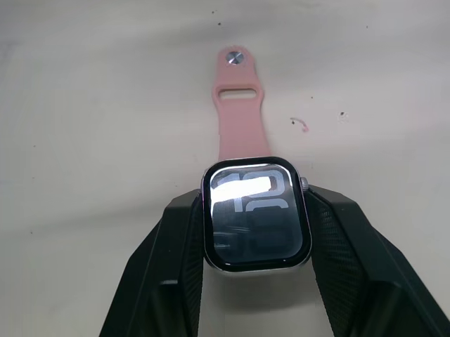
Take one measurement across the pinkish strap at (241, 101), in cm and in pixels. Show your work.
Real size ≈ 2.3 cm
Edge pixels: (215, 104), (261, 100)
Apparent size = √((261 - 215)² + (104 - 100)²) = 46 px
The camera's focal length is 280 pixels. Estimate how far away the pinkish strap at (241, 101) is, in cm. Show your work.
Distance = focal length × real size / apparent size = 280 × 2.3 / 46 = 14.0 cm
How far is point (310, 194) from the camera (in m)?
0.092
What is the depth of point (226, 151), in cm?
12.2
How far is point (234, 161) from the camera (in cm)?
9.9
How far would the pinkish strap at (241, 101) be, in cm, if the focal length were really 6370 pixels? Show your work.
Distance = focal length × real size / apparent size = 6370 × 2.3 / 46 = 318.5 cm
